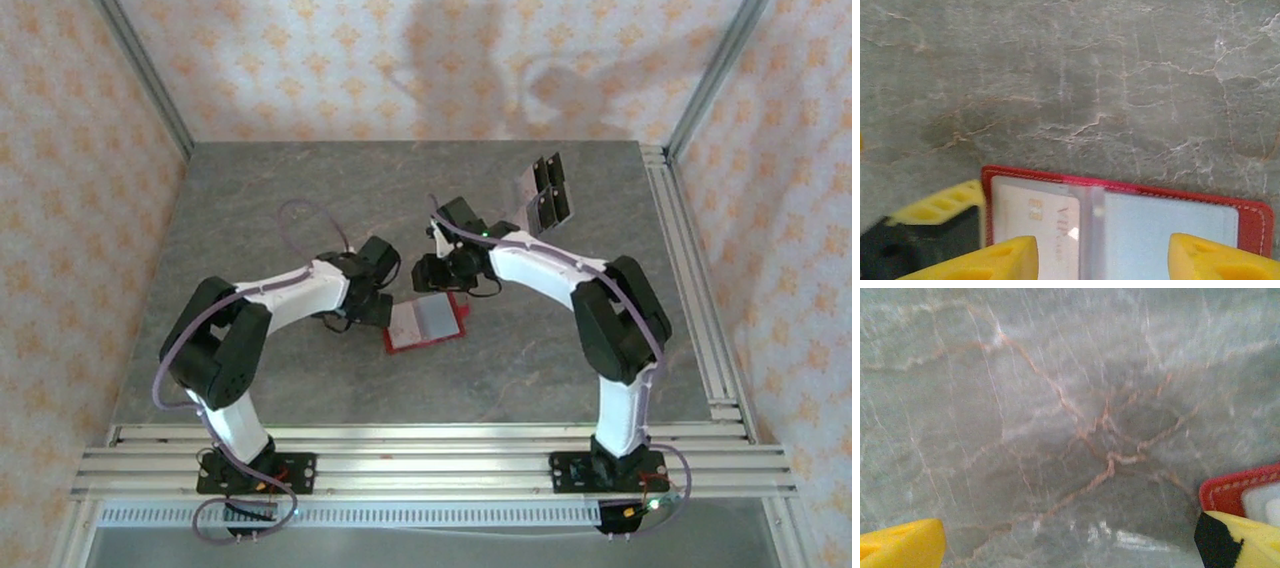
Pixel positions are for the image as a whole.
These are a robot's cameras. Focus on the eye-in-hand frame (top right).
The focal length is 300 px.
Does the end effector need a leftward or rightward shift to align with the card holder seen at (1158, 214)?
Right, judging by the image.
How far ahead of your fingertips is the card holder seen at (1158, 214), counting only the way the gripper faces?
Roughly 4.0 centimeters ahead of the tips.
